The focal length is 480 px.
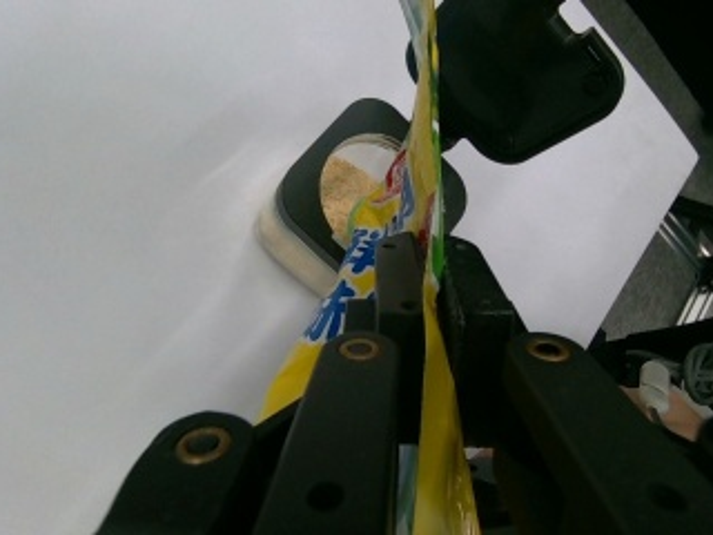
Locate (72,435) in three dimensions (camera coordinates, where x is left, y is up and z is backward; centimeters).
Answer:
(13.7, -8.1, -23.6)

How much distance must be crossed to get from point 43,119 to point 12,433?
153 mm

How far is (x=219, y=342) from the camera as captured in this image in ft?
0.866

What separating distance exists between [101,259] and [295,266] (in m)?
0.098

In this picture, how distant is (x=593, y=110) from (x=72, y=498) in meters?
0.288

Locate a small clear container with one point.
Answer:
(348, 210)

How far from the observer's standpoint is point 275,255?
268mm

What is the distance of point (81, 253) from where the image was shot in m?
0.246

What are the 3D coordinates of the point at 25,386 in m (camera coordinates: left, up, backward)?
(0.156, -0.056, -0.232)

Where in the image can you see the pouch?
[426, 224]

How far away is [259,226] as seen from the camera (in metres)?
0.269

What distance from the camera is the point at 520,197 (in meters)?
0.344

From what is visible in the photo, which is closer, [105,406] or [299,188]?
[299,188]

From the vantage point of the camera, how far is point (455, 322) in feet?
0.272

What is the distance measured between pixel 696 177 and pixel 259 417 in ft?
5.353

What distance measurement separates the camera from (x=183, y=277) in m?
0.261

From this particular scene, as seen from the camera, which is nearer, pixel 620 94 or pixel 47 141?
pixel 620 94

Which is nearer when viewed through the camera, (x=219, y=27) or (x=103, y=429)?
(x=103, y=429)

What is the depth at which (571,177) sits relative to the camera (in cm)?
36.3
